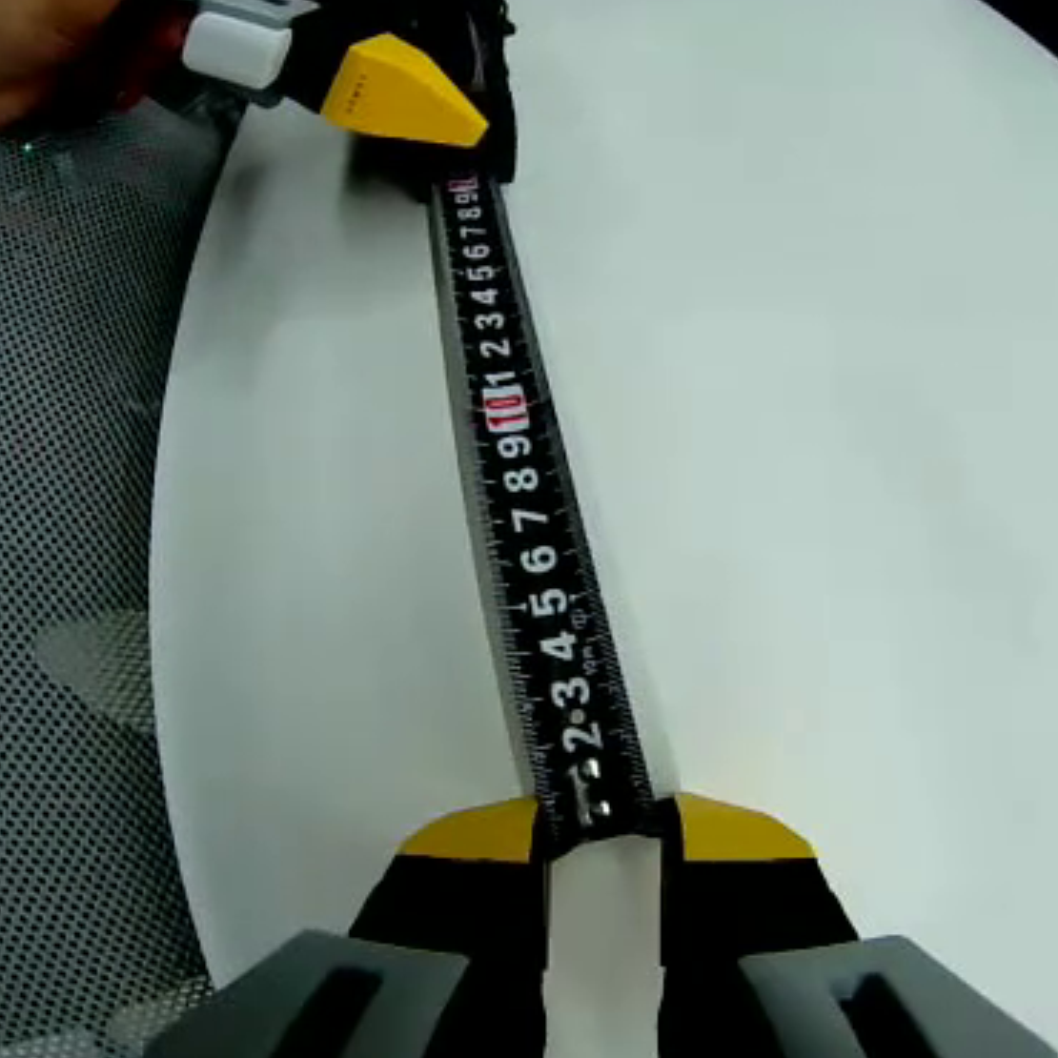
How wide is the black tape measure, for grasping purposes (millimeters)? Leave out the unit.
23
